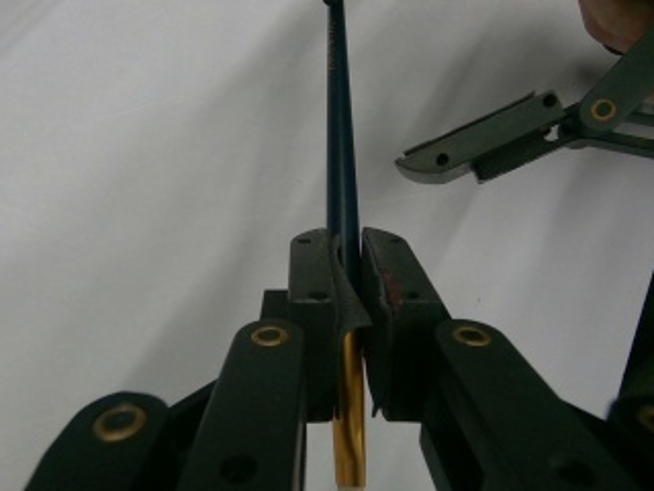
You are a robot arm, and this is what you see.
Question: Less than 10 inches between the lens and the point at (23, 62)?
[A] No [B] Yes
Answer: B

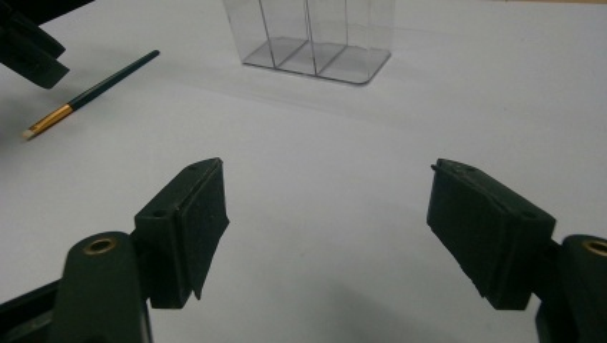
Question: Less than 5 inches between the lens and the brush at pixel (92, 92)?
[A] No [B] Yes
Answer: A

